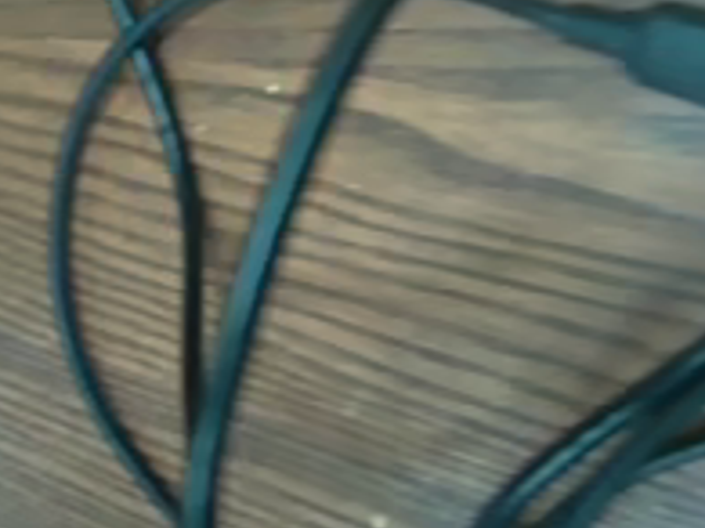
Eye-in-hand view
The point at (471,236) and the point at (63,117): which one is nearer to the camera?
The point at (471,236)

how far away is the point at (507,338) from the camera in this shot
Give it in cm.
21.9 cm

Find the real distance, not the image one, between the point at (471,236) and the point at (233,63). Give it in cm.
6.2 cm

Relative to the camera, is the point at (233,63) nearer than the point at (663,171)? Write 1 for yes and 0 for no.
0

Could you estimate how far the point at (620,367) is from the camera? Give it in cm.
21.0 cm

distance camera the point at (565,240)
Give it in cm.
21.2 cm

